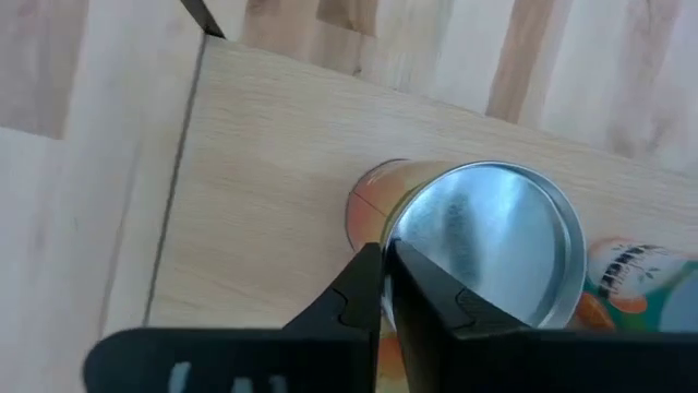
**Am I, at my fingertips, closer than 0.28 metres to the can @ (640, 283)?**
Yep

